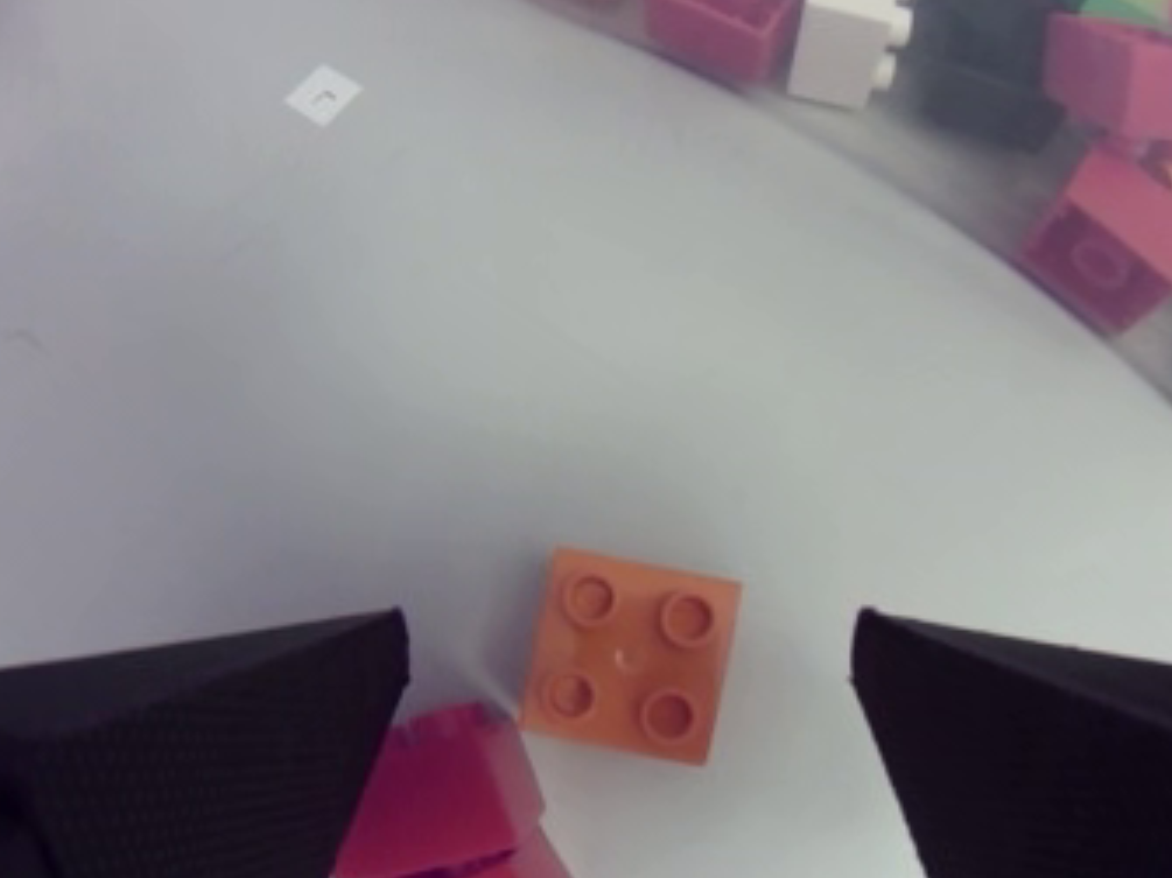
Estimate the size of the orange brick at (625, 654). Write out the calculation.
Physical span ≈ 3.0 cm
Endpoints: (537, 637), (723, 674)
Span in pixels = √((723 − 537)² + (674 − 637)²) = 190 px
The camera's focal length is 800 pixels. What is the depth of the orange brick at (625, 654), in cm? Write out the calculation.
Distance = focal length × physical span ÷ span in pixels = 800 × 3.0 ÷ 190 = 12.6 cm
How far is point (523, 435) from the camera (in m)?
0.156
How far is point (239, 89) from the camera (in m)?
0.186
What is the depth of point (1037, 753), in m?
0.063
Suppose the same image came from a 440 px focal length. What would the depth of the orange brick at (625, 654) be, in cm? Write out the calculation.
Distance = focal length × physical span ÷ span in pixels = 440 × 3.0 ÷ 190 = 6.9 cm
